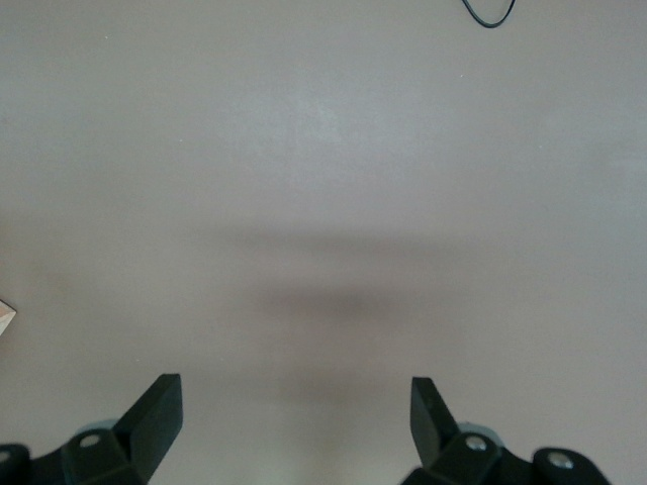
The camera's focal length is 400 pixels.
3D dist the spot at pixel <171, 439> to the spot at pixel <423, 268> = 49.0 cm.
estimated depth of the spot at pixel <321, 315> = 59.9 cm.
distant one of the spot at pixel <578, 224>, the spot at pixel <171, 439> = The spot at pixel <578, 224>.
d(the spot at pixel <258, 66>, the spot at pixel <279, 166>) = 13.2 cm.
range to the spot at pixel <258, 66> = 53.1 cm.
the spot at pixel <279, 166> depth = 55.5 cm.
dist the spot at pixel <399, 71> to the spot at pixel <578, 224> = 33.0 cm.
